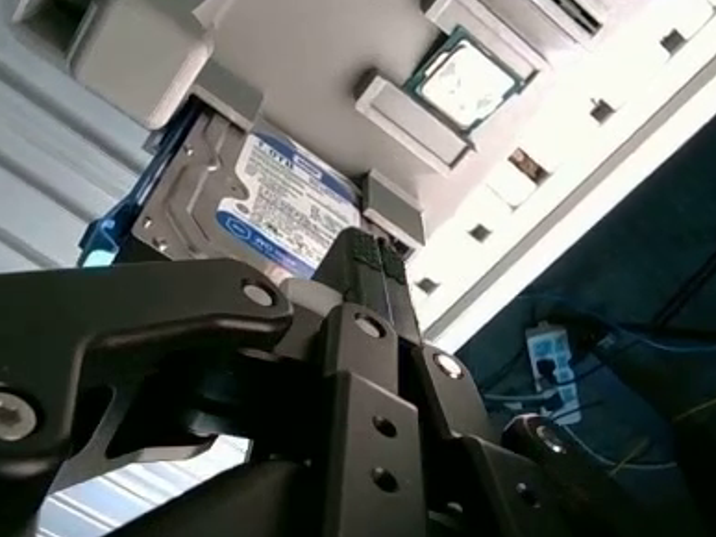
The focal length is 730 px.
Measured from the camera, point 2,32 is 33.2 cm away.
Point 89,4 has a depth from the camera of 31.3 cm.
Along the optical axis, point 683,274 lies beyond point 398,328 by 117.7 cm.
